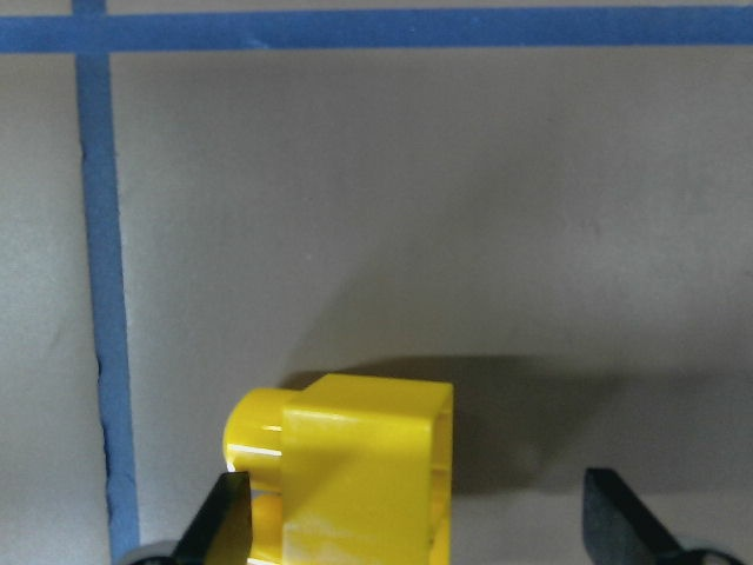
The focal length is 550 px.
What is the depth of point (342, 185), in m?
0.159
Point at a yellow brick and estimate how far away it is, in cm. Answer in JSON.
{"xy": [353, 472], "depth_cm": 13.1}
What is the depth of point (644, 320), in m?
0.158
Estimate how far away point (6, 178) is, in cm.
16.5
